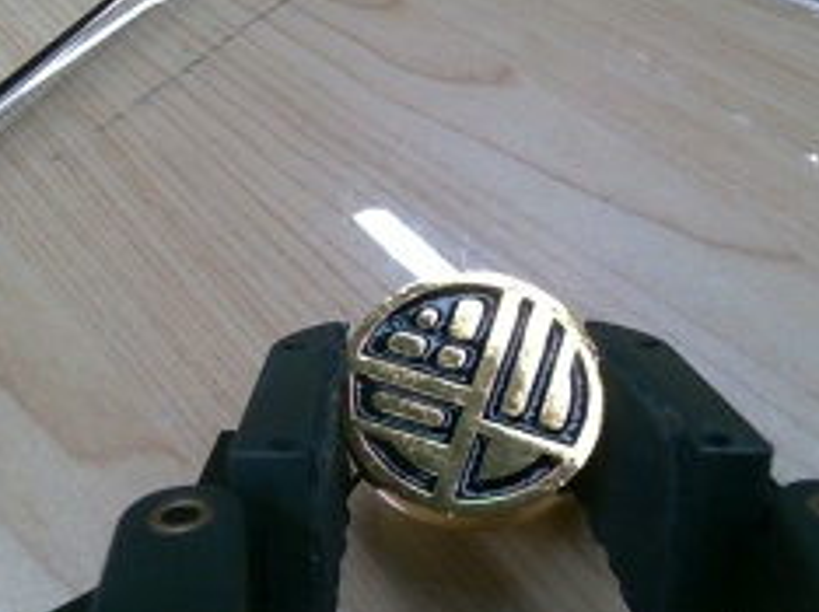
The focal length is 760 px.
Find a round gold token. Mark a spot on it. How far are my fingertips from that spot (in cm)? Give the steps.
Where the fingertips would meet: pixel (458, 373), depth ≈ 11.2 cm
Round gold token: pixel (474, 407), depth ≈ 7.6 cm
Forward = object depth - fingertip depth = 7.6 - 11.2 = -3.6 cm
Right of the fingertips ≈ -0.1 cm
Down from the fingertips ≈ 0.1 cm
Total distance = √(forward² + right² + down²) = √((-3.6)² + (-0.1)² + 0.1²) = 3.6 cm
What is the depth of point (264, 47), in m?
0.166
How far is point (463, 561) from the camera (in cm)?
11.0
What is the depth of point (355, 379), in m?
0.080
